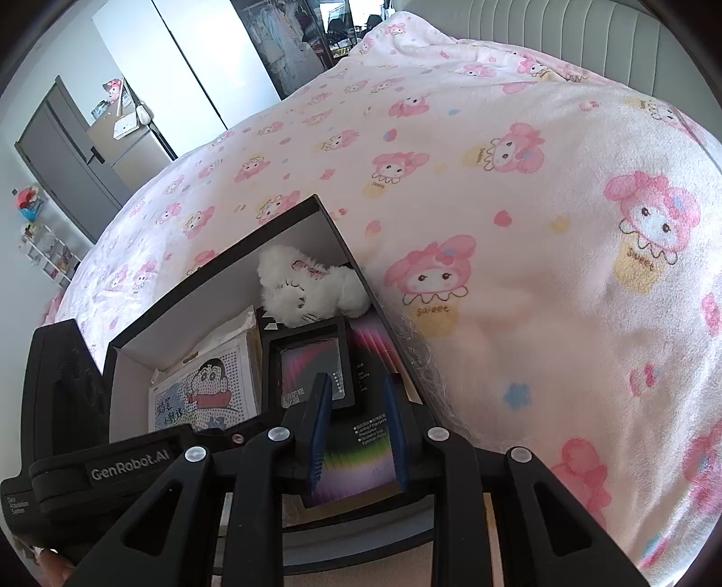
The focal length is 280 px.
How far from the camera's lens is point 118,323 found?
0.392 metres

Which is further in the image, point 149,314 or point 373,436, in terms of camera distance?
point 149,314

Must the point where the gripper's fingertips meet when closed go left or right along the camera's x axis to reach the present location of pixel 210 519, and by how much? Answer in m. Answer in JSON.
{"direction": "left", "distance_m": 0.041}

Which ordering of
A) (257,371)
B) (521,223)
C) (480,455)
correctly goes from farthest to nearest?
(257,371) → (521,223) → (480,455)

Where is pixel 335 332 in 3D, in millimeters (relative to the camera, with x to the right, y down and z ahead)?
(-15, 16, 195)

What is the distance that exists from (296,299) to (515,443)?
181 millimetres

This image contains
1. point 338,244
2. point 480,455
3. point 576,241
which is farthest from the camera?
point 338,244

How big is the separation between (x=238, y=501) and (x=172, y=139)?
6.517 ft

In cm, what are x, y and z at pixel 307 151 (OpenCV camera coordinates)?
(-9.8, -30.6, 47.2)

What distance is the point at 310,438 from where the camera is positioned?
0.259 ft

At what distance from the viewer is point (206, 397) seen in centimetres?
21.8

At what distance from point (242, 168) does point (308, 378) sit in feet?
1.773

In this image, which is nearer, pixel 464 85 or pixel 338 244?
pixel 338 244

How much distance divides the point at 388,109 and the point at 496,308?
1.357 feet

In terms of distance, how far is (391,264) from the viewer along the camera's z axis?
0.841ft

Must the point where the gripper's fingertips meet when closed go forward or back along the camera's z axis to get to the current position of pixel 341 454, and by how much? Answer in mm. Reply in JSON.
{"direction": "forward", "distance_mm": 32}

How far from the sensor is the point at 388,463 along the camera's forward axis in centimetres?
15.0

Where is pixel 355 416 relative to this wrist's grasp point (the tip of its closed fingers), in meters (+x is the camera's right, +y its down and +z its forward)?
(-0.002, 0.034, 0.043)

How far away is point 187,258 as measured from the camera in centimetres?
41.1

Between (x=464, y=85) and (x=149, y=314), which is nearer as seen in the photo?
(x=149, y=314)

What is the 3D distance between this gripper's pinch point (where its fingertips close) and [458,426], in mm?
86

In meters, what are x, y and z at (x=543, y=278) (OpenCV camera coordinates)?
(0.136, -0.022, 0.169)

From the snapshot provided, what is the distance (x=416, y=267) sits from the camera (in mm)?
241

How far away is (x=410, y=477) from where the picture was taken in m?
0.065

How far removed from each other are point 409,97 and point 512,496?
0.524 meters

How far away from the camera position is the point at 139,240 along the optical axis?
21.05 inches

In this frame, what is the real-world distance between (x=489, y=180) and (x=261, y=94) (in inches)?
65.80
